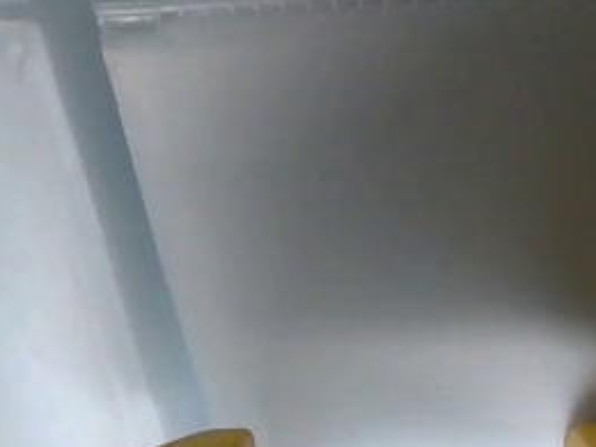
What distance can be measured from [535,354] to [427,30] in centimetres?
3.4

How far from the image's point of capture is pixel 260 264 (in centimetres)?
9.0

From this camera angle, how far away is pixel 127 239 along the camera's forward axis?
9.5 centimetres

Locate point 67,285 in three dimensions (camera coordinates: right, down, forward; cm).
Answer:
(-2.4, 0.6, 10.1)

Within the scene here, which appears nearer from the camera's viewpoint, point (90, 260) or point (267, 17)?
point (267, 17)

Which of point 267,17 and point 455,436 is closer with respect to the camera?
point 267,17

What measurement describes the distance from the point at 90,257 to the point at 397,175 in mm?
35

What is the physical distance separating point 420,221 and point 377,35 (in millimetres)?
18

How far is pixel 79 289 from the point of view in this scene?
100 millimetres

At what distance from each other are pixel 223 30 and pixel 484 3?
0.022m

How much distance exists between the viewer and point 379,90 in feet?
0.248

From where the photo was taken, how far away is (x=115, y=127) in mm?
87

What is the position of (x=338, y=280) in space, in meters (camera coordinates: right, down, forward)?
(0.004, 0.005, 0.088)

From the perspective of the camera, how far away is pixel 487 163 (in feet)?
0.249

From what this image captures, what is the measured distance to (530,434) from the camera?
93 millimetres

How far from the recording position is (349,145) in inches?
3.12

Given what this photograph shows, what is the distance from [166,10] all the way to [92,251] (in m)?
0.030

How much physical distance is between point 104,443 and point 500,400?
0.051m

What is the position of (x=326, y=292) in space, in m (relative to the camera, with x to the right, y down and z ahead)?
(0.003, 0.007, 0.090)

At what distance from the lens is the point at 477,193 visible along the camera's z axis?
0.255 ft
